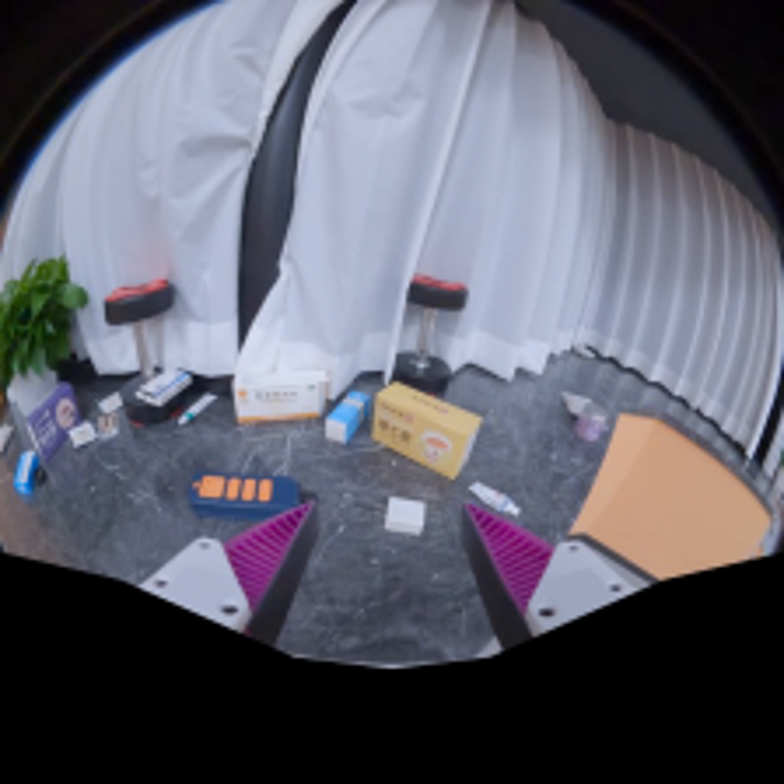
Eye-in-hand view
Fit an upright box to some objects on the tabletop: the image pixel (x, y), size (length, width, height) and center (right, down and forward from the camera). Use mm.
- dark blue power strip: [215, 495], [161, 59, 35], [-207, 152, 375] mm
- white small box: [404, 516], [49, 44, 24], [17, 176, 408] mm

